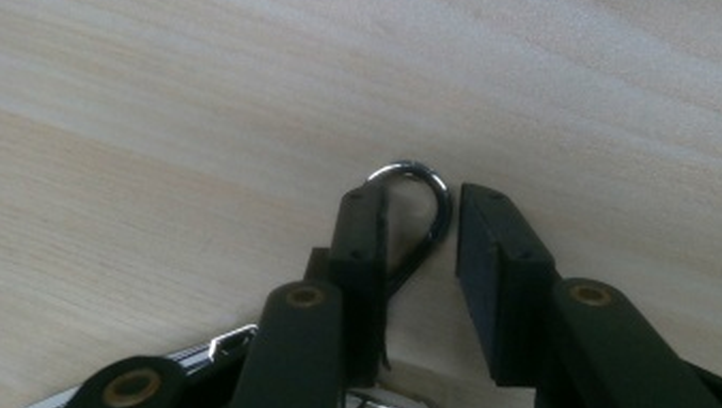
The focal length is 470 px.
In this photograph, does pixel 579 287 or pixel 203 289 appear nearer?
pixel 579 287

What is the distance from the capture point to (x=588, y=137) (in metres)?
0.099

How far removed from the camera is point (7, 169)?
135 millimetres

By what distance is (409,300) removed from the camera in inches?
4.45

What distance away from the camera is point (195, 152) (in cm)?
12.1

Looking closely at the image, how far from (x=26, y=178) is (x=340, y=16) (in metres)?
0.101

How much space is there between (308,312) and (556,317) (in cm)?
3.4

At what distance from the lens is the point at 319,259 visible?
85 millimetres

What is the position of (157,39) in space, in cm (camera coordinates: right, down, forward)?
(-5.2, -4.2, 11.9)

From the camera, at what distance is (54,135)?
130 millimetres

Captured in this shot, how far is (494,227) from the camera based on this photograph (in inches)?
2.96

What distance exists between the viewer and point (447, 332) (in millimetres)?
112

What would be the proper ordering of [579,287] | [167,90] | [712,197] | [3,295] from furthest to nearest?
[3,295] > [167,90] > [712,197] > [579,287]

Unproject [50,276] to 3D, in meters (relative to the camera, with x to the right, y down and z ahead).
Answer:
(-0.089, 0.021, 0.137)

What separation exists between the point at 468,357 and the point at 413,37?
0.252 feet

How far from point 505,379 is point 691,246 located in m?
0.057

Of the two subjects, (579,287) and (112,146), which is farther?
(112,146)
